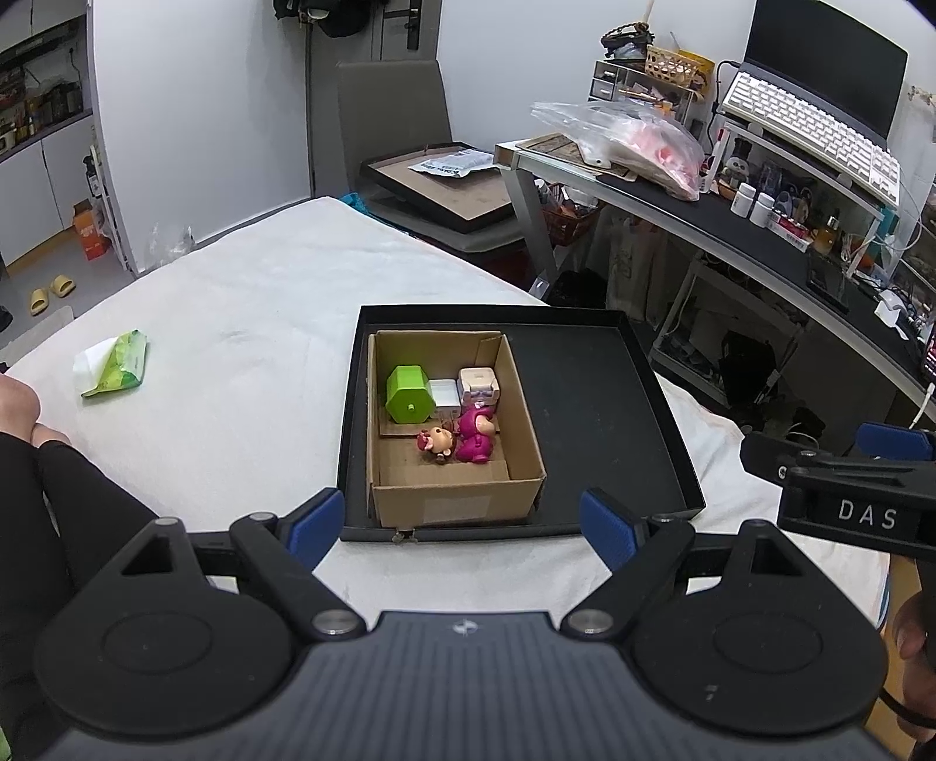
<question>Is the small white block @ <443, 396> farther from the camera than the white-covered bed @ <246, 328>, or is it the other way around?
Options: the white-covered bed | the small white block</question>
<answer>the white-covered bed</answer>
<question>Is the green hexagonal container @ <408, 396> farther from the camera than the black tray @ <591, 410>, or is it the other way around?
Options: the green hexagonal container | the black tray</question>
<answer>the black tray</answer>
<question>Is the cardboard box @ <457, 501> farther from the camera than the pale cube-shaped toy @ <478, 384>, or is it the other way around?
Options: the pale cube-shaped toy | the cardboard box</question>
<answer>the pale cube-shaped toy</answer>
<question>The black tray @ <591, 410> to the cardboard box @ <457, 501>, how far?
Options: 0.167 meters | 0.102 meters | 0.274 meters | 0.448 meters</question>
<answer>0.274 meters</answer>
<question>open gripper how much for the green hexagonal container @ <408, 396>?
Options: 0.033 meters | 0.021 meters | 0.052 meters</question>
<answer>0.052 meters</answer>
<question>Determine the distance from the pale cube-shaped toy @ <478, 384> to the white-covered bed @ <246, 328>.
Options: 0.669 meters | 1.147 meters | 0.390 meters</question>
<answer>0.390 meters</answer>
